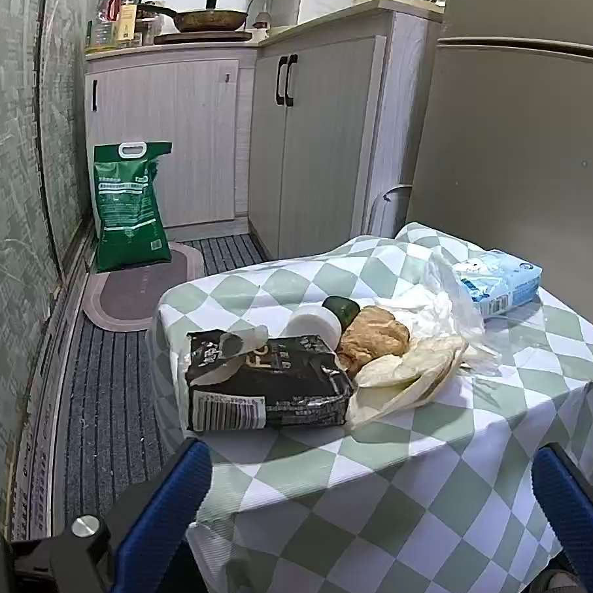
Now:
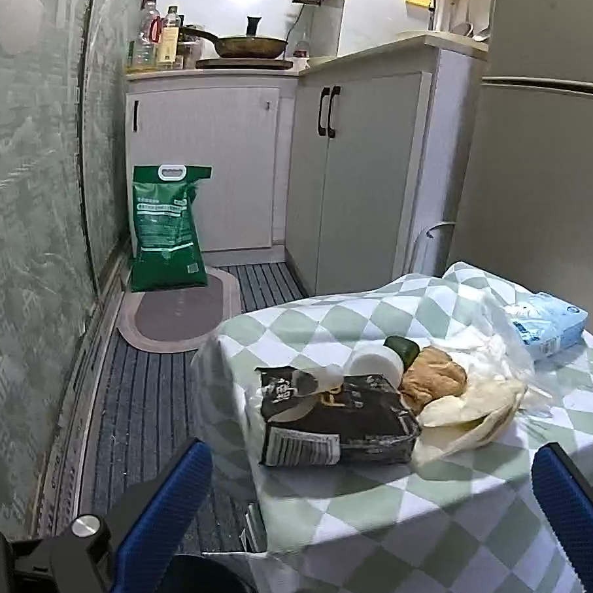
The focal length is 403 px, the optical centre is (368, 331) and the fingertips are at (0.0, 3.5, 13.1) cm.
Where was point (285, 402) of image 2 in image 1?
[209, 365]
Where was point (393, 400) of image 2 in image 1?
[326, 360]
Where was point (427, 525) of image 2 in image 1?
[363, 491]
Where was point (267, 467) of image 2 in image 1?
[195, 432]
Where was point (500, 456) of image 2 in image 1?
[442, 417]
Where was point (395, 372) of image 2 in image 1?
[332, 332]
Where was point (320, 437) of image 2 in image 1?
[244, 400]
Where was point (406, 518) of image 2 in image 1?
[338, 483]
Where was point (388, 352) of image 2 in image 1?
[326, 312]
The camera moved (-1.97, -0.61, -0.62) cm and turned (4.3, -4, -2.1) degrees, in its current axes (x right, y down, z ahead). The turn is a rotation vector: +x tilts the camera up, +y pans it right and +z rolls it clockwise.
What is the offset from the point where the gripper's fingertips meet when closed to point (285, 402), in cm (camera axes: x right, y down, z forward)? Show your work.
Same point in image 1: (209, 365)
Lens distortion: too large to triangulate
Estimated depth ≈ 16.5 cm
Right of the camera = (x − centre x) × depth ÷ focal length = (285 − 368) × 16.5 ÷ 403 = -3.4 cm
Down from the camera = (y − centre y) × depth ÷ focal length = (402 − 331) × 16.5 ÷ 403 = 2.9 cm
Offset = (right, down, depth) − fingertips = (-3.4, 2.9, 16.5) − (0.0, 3.5, 13.1) = (-3.4, -0.6, 3.4) cm
Between the fingers? no
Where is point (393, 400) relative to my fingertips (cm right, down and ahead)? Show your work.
Same point in image 1: (326, 360)
Lens distortion: small
Without the rotation = (326, 360) rotated by (-4.3, 4, 2.1) degrees = (352, 389)
Disparity in x = 352 − 393 = -41 px
Pixels from centre = 352 − 368 = -16 px
Depth = (focal length × move right − pixels from centre × move ahead) ÷ disparity = (403 × (-1.97) − (-16) × (-0.62)) ÷ (-41) = (-793.91 − 9.92) ÷ (-41) = -803.83 ÷ (-41) = 19.6 cm
Right of the camera = (x − centre x) × depth ÷ focal length = (393 − 368) × 19.6 ÷ 403 = 1.2 cm
Down from the camera = (y − centre y) × depth ÷ focal length = (400 − 331) × 19.6 ÷ 403 = 3.4 cm
Offset = (right, down, depth) − fingertips = (1.2, 3.4, 19.6) − (0.0, 3.5, 13.1) = (1.2, -0.1, 6.5) cm
Between the fingers? no
